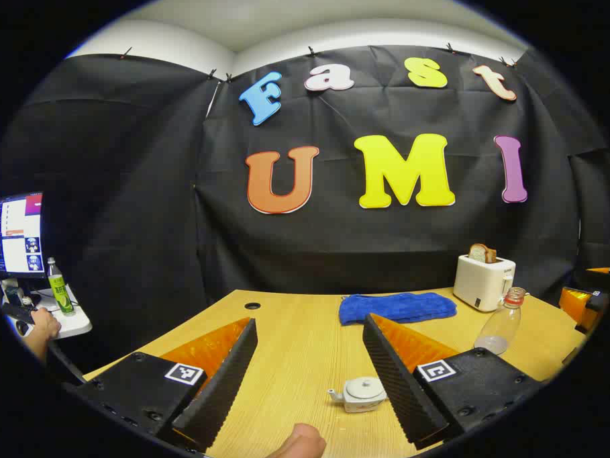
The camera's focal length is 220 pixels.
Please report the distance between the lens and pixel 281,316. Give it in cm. 55.2 cm from the camera.
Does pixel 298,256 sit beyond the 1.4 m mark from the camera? no
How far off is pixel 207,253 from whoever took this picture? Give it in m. Roughly 0.848 m from the viewpoint.
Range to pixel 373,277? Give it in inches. I'd say 27.6 in.
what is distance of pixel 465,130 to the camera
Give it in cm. I'd estimate 55.0 cm.
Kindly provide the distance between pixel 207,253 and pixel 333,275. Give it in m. It comes to 0.533 m.
